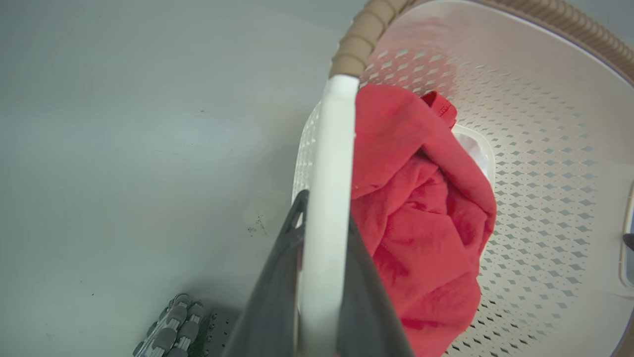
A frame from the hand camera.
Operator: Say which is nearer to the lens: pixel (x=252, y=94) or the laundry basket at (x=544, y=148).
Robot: laundry basket at (x=544, y=148)
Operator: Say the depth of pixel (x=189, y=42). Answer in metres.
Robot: 0.334
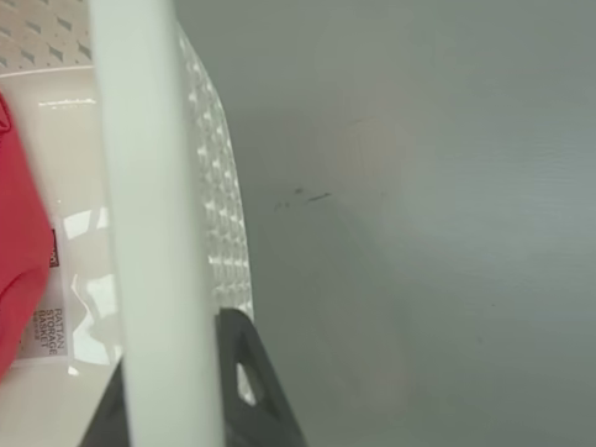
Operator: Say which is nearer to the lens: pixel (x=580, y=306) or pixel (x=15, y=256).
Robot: pixel (x=15, y=256)
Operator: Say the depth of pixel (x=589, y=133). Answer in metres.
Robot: 0.343
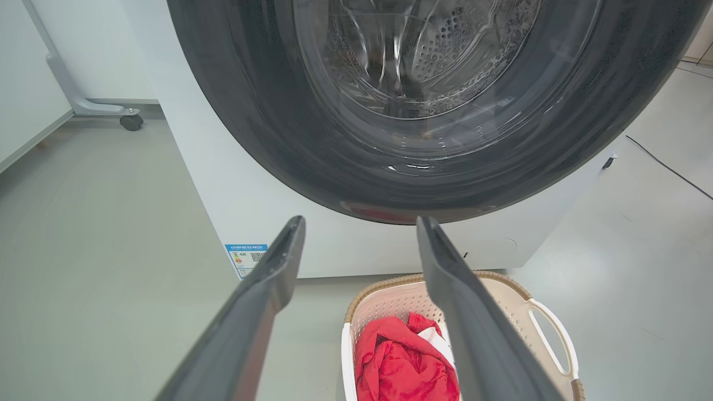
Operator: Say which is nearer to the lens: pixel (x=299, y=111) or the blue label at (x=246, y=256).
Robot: pixel (x=299, y=111)
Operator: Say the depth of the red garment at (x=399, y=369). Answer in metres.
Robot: 0.363
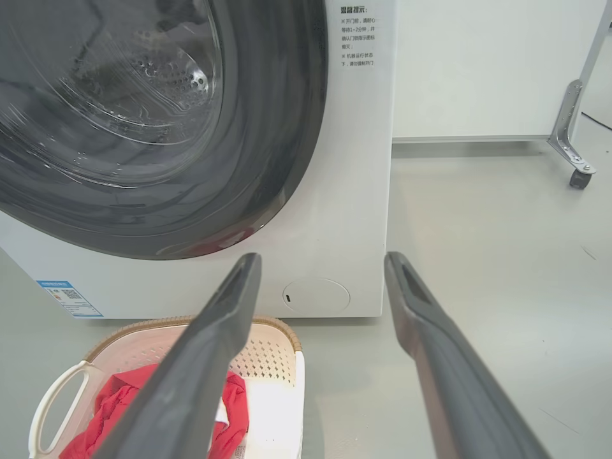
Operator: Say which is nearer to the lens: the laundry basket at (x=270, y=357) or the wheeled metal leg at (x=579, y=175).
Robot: laundry basket
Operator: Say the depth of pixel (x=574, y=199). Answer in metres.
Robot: 0.761
